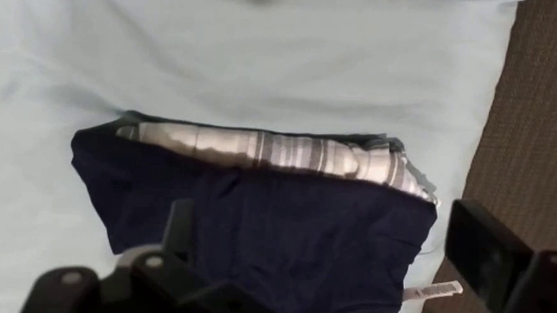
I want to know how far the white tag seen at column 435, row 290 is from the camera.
0.467 m
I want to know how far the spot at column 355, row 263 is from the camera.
0.418 m
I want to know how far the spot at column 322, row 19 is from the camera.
0.374 m
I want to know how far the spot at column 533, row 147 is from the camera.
1.413 m
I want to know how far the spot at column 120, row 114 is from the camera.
0.381 m
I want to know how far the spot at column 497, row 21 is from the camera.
0.402 m
